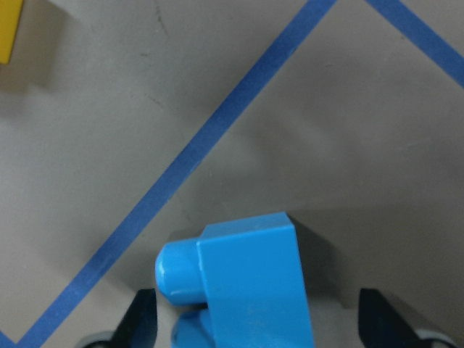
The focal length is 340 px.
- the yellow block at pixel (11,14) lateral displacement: 111 mm to the left.
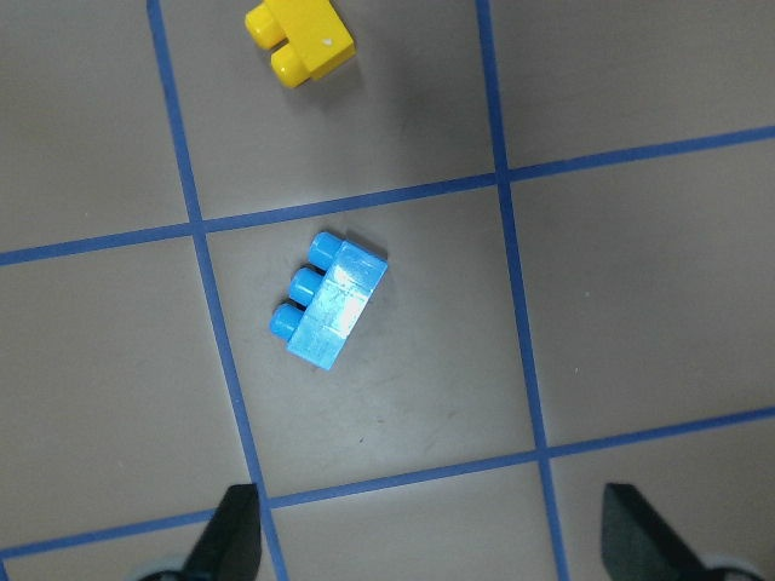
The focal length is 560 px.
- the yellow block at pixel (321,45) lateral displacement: 62 mm to the left.
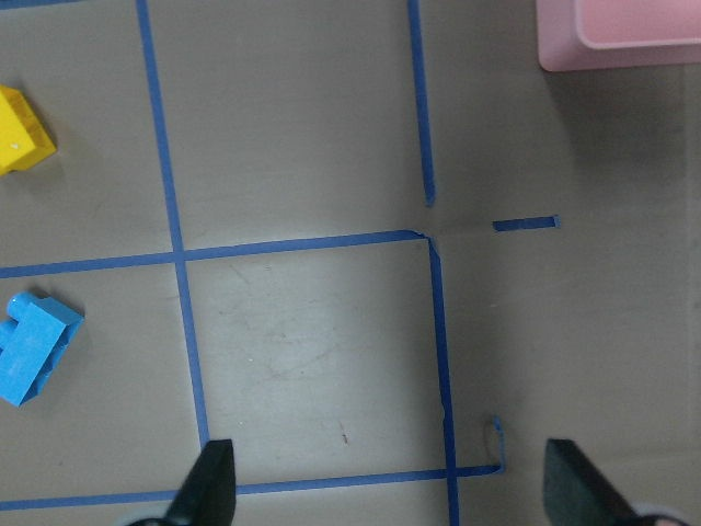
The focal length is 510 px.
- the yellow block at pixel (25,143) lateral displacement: 297 mm to the left.
